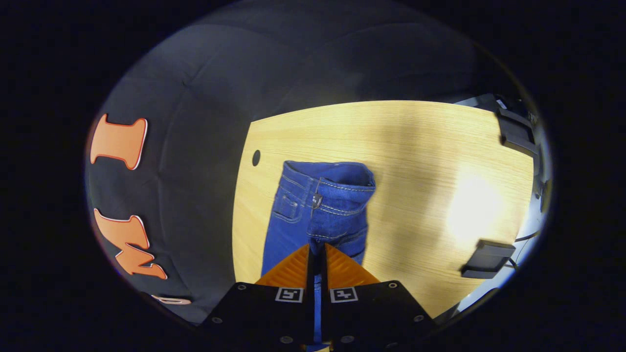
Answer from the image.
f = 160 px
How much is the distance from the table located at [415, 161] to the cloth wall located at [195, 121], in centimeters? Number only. 57.3
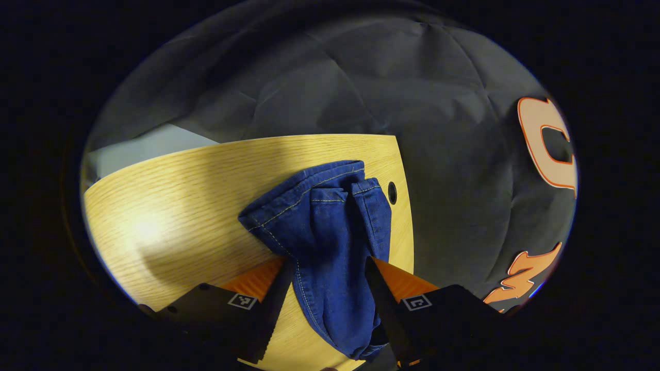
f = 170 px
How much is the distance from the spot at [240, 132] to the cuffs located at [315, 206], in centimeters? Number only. 87.3
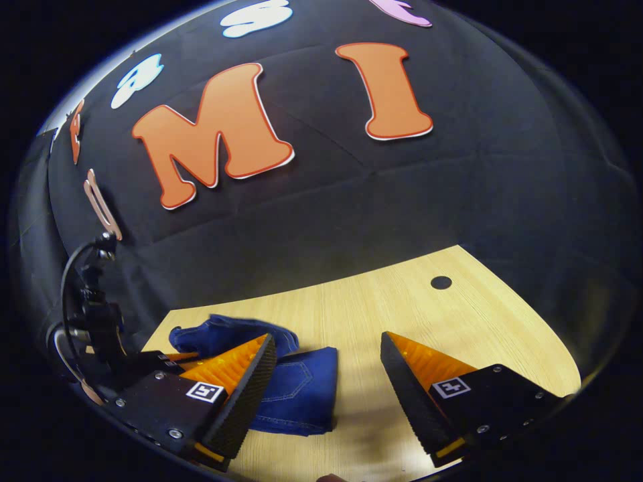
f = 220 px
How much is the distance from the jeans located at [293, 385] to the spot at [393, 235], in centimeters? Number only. 44.5
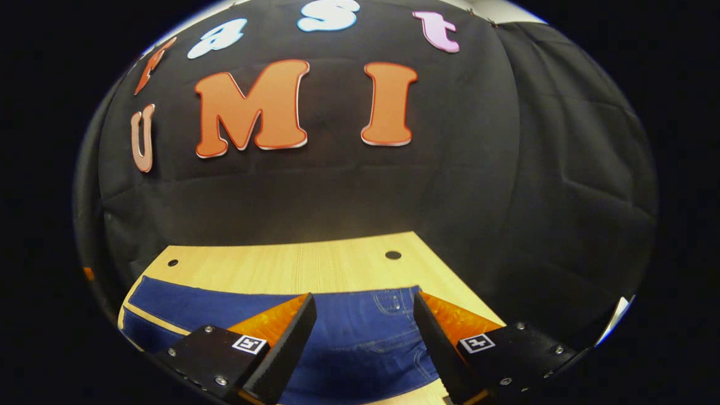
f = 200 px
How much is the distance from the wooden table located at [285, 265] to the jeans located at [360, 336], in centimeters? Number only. 35.3
